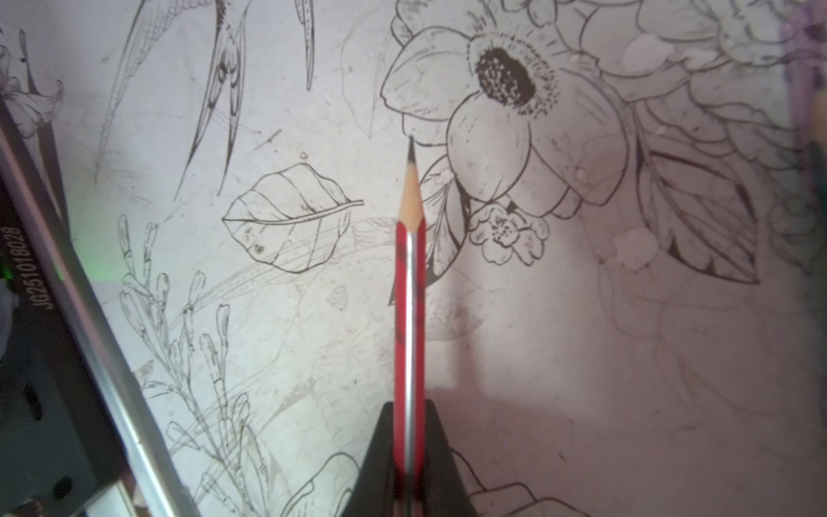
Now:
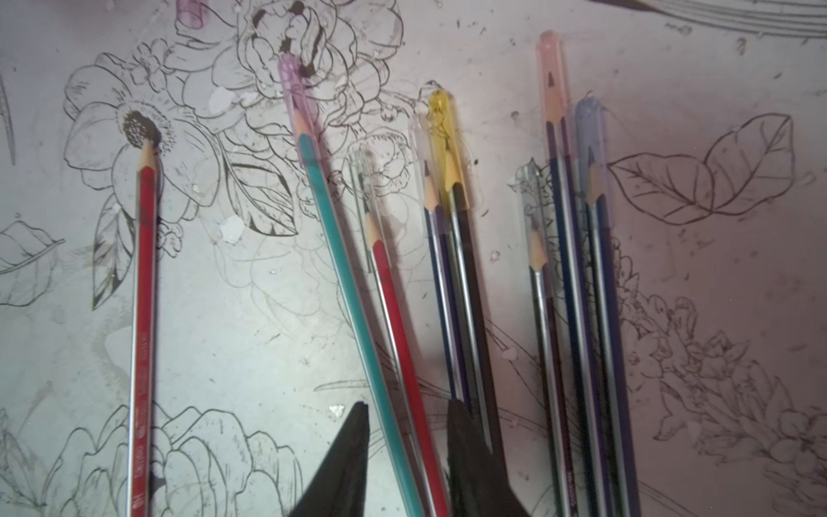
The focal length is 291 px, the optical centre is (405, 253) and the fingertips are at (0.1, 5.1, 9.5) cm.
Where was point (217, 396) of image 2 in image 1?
[567, 484]
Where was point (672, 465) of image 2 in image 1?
out of view
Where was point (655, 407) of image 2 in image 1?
out of view
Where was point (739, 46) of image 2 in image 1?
out of view
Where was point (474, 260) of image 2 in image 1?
out of view
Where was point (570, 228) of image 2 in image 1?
out of view
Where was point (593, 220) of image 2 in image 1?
out of view
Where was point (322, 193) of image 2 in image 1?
out of view
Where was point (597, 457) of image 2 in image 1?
out of view
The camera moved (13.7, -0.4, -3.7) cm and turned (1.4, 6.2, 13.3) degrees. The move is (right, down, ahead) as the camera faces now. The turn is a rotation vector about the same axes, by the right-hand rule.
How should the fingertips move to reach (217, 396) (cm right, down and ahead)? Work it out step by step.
In image 1: (567, 484)
Lens distortion: small
With the camera's turn undone = (567, 484) rotated by (-1.4, -6.2, -13.3) degrees = (577, 443)
Parallax in x = 577 - 217 = 360 px
Pixels from centre = 577 - 405 = 172 px
Depth = (focal length × move right - pixels from centre × move ahead) / parallax = (291 × 13.7 - 172 × (-3.7)) / 360 = (3986.7 - (-636.4)) / 360 = 4623.1 / 360 = 12.8 cm
Right of the camera ≈ -8.3 cm
Down from the camera ≈ 5.9 cm
Offset = (right, down, depth) - fingertips = (-8.3, 5.9, 12.8) - (0.1, 5.1, 9.5) = (-8.4, 0.8, 3.3) cm
Between the fingers? no
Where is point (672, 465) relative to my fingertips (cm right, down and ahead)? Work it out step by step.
In image 1: out of view, so can't triangulate
Depth ≈ 10.8 cm
Right of the camera ≈ 9.9 cm
Down from the camera ≈ 7.3 cm
Offset = (right, down, depth) - fingertips = (9.9, 7.3, 10.8) - (0.1, 5.1, 9.5) = (9.8, 2.2, 1.3) cm
Between the fingers? no
